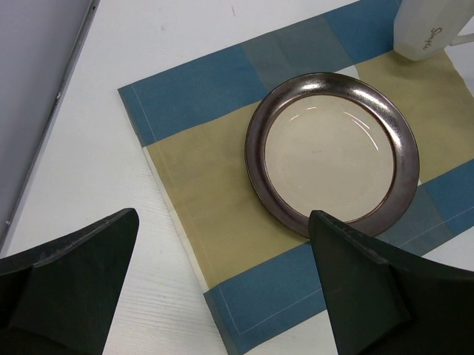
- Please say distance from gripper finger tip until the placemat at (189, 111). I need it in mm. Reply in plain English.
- Close to 267mm.
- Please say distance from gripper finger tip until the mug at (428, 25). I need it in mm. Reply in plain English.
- Close to 387mm.
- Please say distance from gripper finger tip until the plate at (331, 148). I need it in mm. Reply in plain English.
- Close to 273mm.
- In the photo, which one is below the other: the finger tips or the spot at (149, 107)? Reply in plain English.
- In the photo, the finger tips are below the spot at (149, 107).
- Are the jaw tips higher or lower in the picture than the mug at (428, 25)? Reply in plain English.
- The jaw tips are lower in the picture.
